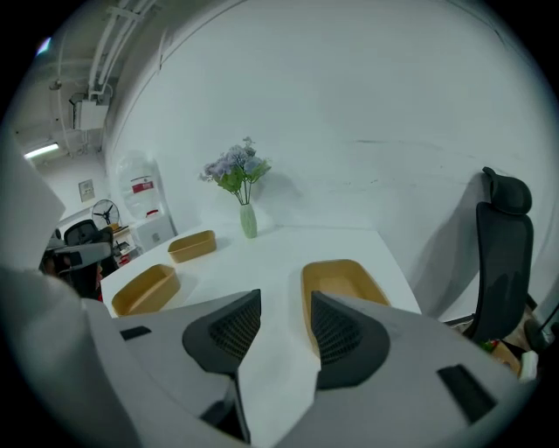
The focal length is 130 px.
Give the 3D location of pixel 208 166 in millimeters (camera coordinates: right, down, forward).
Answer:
(-245, -200, 390)

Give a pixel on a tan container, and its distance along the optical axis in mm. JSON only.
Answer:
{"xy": [349, 281], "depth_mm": 237}

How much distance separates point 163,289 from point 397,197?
714mm

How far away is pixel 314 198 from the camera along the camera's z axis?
47.3 centimetres

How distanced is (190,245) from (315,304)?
51.2 cm

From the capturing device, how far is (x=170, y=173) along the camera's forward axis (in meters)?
0.71

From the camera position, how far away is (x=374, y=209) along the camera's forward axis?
16.21 inches

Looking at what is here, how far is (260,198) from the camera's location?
1.795 feet

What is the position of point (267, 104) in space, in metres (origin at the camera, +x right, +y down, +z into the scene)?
(-0.051, -0.456, 0.391)

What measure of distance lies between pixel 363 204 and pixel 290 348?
46.2 centimetres

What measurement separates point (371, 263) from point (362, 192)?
0.825ft

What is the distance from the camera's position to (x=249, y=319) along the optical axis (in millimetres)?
88

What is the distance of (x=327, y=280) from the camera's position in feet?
0.82

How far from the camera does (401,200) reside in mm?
365

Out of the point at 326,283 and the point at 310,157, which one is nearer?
the point at 326,283

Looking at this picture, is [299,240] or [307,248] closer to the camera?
[307,248]

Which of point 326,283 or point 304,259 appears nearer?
point 326,283

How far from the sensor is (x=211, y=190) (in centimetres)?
62.5
